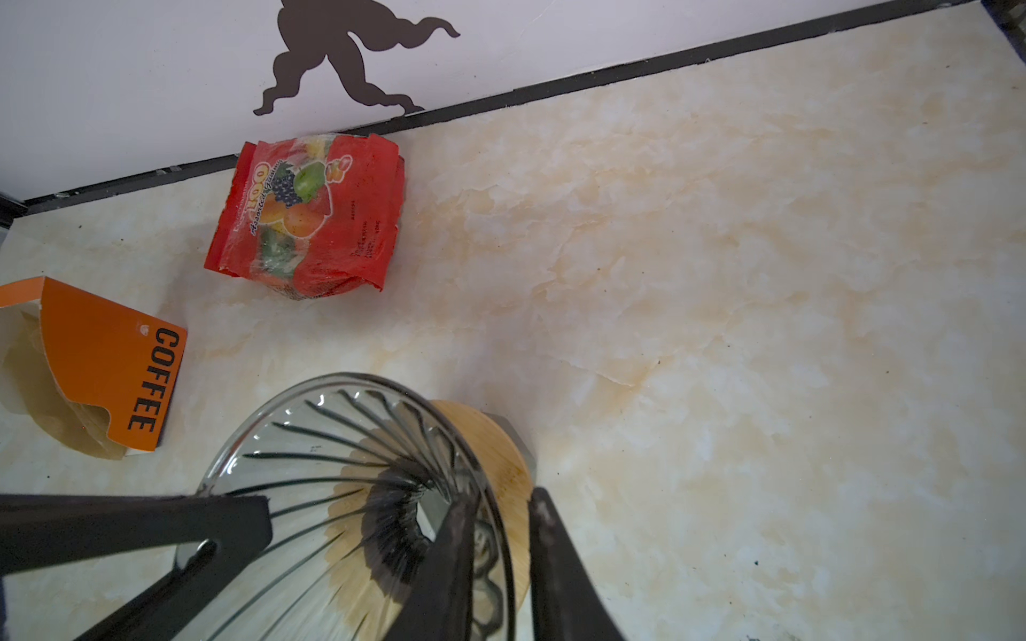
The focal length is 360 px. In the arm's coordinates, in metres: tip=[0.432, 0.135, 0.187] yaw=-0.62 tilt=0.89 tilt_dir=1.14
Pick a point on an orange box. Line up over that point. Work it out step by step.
Orange box: pixel (112, 350)
Where the gripper would land: (498, 507)
Error right in the image ≈ -0.354 m
Error up in the image ≈ 0.097 m
Image right, in the arm's axes = (cos(yaw), sin(yaw)) = (cos(-0.62), sin(-0.62)) = (0.814, -0.581)
Image up, in the arm's axes = (-sin(yaw), cos(yaw)) = (0.581, 0.814)
Move = error right × image right + error up × image up = -0.354 × (0.814, -0.581) + 0.097 × (0.581, 0.814) = (-0.232, 0.285) m
Goal = tip + move = (0.432, 0.135) + (-0.232, 0.285) = (0.200, 0.420) m
Distance to move = √((-0.232)² + 0.285²) = 0.367 m
Lined up before moving (within 0.02 m)? 0.367 ≥ 0.02, so no
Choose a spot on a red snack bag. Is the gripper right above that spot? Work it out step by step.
Red snack bag: pixel (308, 230)
Where the gripper would land: (498, 507)
Error right in the image ≈ -0.197 m
Error up in the image ≈ 0.192 m
Image right, in the arm's axes = (cos(yaw), sin(yaw)) = (cos(-0.62), sin(-0.62)) = (0.814, -0.581)
Image up, in the arm's axes = (-sin(yaw), cos(yaw)) = (0.581, 0.814)
Move = error right × image right + error up × image up = -0.197 × (0.814, -0.581) + 0.192 × (0.581, 0.814) = (-0.049, 0.271) m
Goal = tip + move = (0.432, 0.135) + (-0.049, 0.271) = (0.383, 0.406) m
Distance to move = √((-0.049)² + 0.271²) = 0.275 m
Lined up (within 0.02 m)? 0.275 ≥ 0.02, so no
